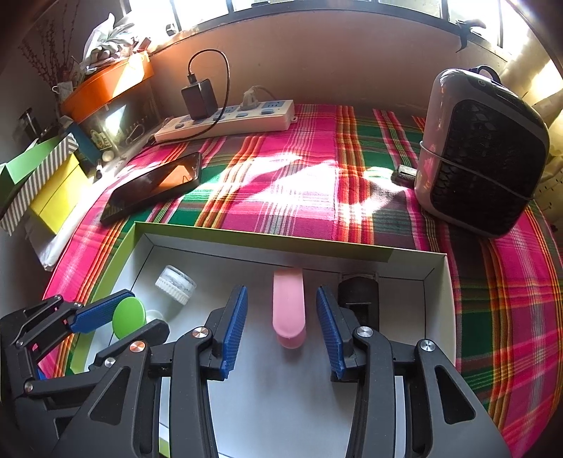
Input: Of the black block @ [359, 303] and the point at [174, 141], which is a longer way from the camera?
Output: the point at [174, 141]
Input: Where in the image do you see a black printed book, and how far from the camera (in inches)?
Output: no black printed book visible
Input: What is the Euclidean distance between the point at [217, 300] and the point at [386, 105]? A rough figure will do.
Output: 17 inches
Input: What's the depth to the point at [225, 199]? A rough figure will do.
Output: 8 inches
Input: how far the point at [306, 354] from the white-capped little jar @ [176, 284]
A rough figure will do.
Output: 4 inches
